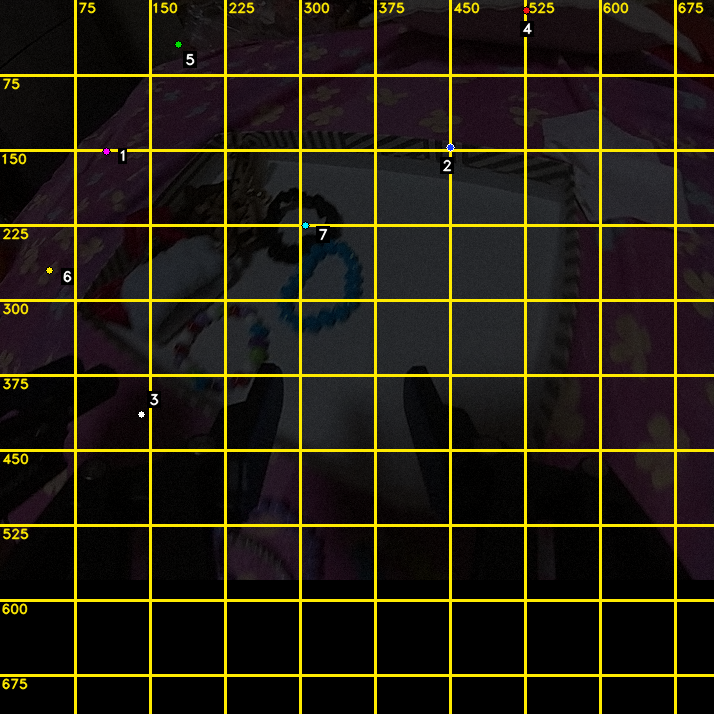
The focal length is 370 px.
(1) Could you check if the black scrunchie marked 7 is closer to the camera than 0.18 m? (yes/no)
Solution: No.
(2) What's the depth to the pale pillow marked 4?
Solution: The pale pillow marked 4 sits 0.296 m from the camera.
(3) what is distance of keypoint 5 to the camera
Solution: From the viewpoint of this photo, keypoint 5 is 0.804 m away.
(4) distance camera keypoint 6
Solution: Keypoint 6 lies at roughly 0.337 m from the camera.
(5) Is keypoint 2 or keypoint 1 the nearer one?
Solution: The nearer to the camera, of keypoint 2 and keypoint 1, is keypoint 2.
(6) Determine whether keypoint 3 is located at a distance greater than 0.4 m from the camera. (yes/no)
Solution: No.
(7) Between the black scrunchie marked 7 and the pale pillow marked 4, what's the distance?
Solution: The black scrunchie marked 7 and the pale pillow marked 4 are 0.352 m apart.
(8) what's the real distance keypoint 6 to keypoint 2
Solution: The 3D distance between keypoint 6 and keypoint 2 comes to 0.459 m.
